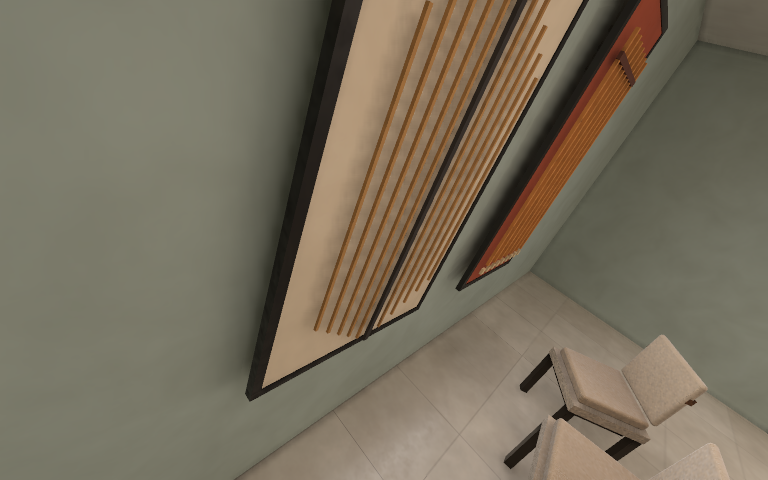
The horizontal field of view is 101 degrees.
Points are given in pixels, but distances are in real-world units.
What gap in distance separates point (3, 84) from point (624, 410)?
9.123ft

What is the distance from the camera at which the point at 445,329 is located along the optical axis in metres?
2.84

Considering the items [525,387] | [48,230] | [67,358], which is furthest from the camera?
[525,387]

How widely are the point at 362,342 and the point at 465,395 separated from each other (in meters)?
1.20

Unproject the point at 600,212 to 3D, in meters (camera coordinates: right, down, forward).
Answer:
(2.669, -0.339, 3.903)

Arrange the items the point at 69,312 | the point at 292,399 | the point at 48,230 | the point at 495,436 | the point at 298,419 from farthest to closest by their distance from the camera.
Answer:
the point at 495,436 → the point at 298,419 → the point at 292,399 → the point at 69,312 → the point at 48,230

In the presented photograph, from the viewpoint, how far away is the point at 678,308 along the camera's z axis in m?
3.56

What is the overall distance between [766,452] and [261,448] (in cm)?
457.3

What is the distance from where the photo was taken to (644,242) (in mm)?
3668

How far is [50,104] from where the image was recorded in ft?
1.26

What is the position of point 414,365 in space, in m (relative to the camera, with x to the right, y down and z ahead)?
(0.231, 0.951, 2.398)

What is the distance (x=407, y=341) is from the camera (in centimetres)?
217.8

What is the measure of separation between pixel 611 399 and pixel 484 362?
902 millimetres

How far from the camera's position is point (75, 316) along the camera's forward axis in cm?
55.0

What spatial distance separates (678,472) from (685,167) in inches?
127.26

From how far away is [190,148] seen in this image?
20.52 inches

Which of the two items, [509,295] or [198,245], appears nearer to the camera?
[198,245]

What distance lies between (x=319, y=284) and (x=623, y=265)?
4304 mm

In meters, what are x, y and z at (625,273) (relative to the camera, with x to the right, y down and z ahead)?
(2.924, 0.406, 3.833)

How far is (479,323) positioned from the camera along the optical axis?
122.75 inches

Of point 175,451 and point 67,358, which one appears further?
point 175,451

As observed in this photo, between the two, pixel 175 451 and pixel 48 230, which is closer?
pixel 48 230

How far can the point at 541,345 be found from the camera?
3.17 metres
